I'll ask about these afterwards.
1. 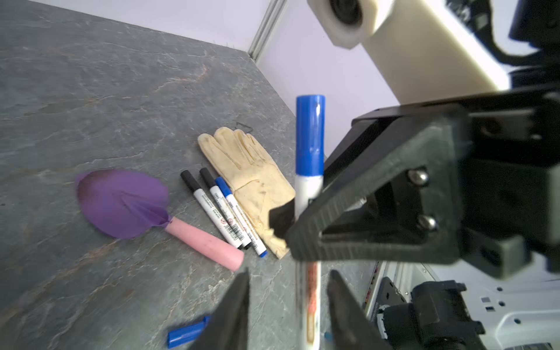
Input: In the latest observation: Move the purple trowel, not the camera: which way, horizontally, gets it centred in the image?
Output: Right
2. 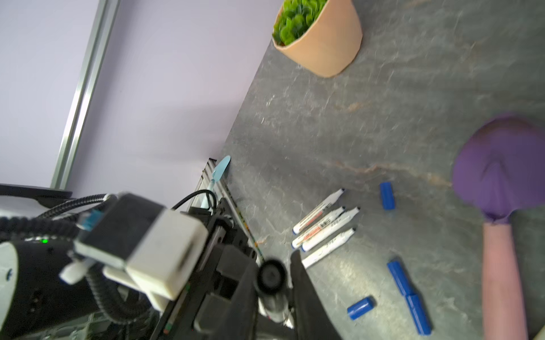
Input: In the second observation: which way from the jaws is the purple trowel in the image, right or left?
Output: Right
